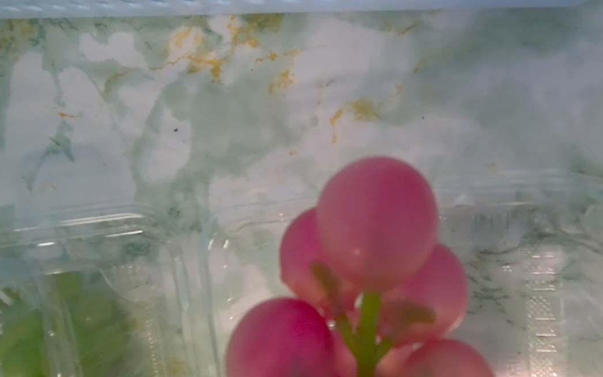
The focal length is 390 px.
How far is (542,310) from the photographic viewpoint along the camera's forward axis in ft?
0.428

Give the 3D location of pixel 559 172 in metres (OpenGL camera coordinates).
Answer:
(0.094, 0.006, -0.126)

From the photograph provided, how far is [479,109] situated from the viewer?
0.454 feet

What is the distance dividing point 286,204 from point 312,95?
4.6 centimetres

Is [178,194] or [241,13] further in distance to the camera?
[178,194]

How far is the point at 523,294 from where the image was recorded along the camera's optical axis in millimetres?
133

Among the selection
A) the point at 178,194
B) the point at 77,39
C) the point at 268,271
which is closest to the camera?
the point at 268,271

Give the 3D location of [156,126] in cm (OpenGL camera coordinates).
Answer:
(-7.0, 2.8, -21.1)

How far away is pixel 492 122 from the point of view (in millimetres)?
136

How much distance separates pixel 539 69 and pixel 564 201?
0.046 metres

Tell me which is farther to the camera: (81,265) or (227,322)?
(81,265)

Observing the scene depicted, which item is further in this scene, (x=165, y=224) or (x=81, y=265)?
(x=81, y=265)

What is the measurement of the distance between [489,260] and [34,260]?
26.1cm

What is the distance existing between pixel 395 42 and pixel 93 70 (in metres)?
0.161

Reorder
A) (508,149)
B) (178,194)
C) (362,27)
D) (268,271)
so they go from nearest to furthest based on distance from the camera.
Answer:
1. (508,149)
2. (362,27)
3. (268,271)
4. (178,194)

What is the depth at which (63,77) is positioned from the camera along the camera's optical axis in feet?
0.778

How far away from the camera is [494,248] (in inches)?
5.43

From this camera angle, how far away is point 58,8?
206mm

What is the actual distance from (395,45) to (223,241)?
117 millimetres

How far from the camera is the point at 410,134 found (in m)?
0.151

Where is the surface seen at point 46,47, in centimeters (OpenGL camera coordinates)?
(-13.3, 6.9, -24.1)

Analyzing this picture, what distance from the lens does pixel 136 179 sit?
0.219 metres

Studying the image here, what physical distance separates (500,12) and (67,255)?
0.832 ft
